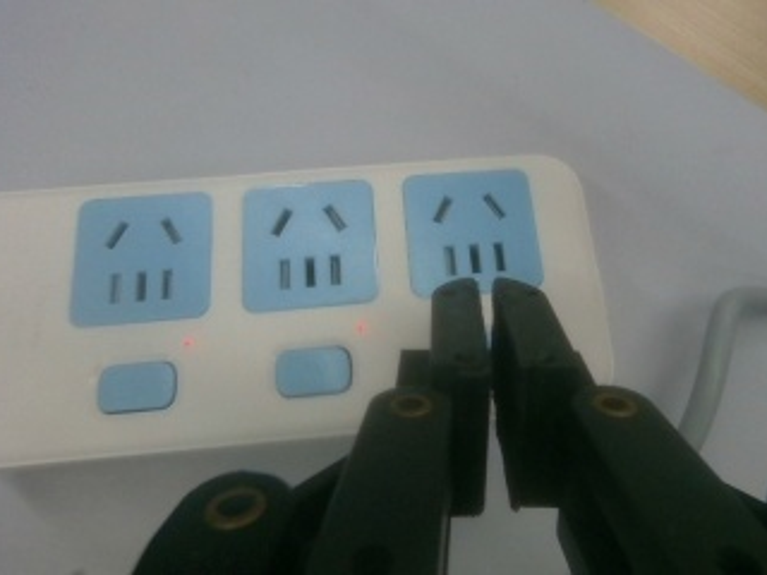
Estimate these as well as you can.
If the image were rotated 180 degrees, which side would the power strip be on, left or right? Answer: Right
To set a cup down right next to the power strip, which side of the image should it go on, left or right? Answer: Left
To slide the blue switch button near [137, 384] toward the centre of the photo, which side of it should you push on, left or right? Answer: Left
